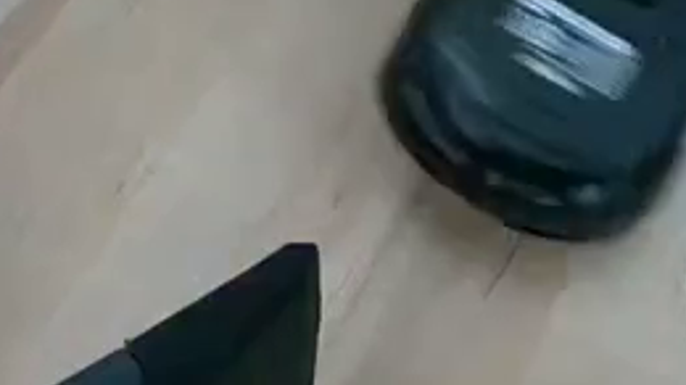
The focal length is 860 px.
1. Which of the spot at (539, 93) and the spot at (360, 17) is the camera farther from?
The spot at (360, 17).
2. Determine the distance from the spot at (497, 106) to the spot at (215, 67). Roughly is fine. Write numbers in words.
Seventy-five millimetres.
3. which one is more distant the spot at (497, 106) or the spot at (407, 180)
The spot at (407, 180).
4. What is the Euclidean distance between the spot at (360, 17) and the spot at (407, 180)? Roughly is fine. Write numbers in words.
Forty-three millimetres.
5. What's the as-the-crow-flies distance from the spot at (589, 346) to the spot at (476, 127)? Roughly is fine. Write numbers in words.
Fifty-two millimetres.
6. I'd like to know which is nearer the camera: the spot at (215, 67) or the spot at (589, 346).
The spot at (589, 346).
